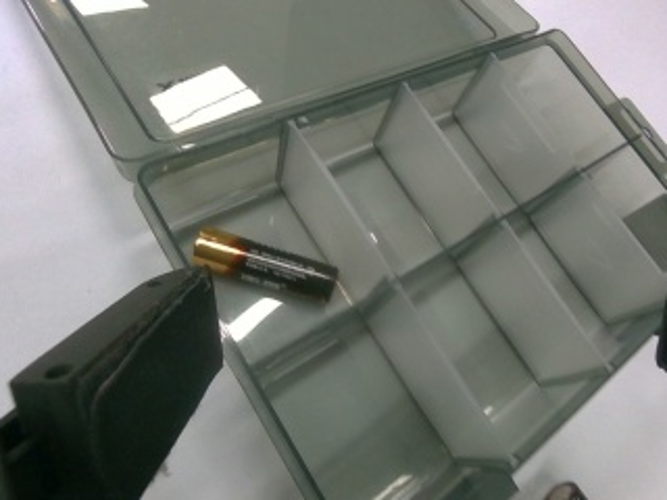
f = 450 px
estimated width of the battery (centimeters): 1.4
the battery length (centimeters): 4.8
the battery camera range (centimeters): 15.5
